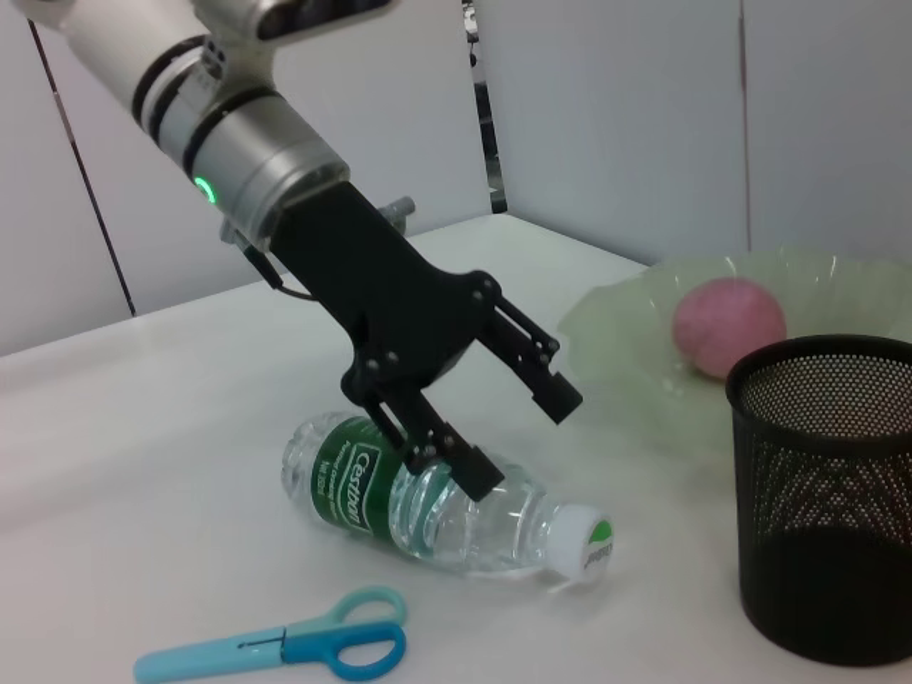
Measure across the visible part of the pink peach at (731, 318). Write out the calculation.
Actual size ≈ 6.3 cm
Opposite edges: (681, 353), (770, 292)
Size in the image = sqrt((770 - 681)^2 + (353 - 292)^2) = 108 px
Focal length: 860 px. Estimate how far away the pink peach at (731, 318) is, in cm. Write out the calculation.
Distance = focal length * actual size / size in the image = 860 * 6.3 / 108 = 50.2 cm
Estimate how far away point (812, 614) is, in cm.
33.1
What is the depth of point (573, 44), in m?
0.765
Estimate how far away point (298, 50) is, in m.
0.852
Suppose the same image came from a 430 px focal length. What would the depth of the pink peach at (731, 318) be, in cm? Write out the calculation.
Distance = focal length * actual size / size in the image = 430 * 6.3 / 108 = 25.1 cm
